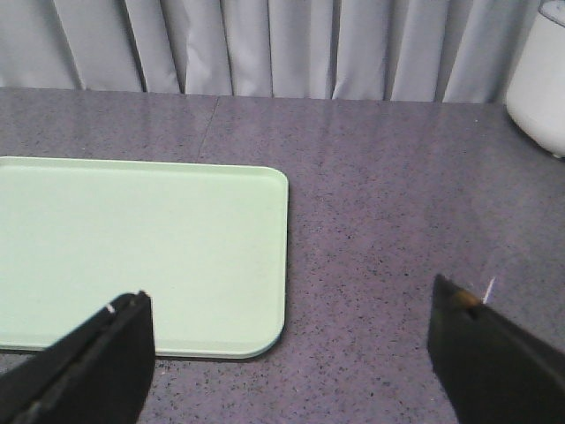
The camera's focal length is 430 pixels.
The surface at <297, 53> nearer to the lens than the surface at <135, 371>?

nope

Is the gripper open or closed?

Open

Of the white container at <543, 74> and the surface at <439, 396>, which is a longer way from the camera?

the white container at <543, 74>

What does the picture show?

A pale green tray with rounded corners lies on a dark speckled surface, with a grey curtain behind it, part of a rounded white object at the upper right, and two dark blurry gripper fingers in front.

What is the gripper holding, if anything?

Nothing that can be seen

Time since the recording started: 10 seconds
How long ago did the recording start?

10 seconds

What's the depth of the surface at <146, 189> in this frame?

0.506 m

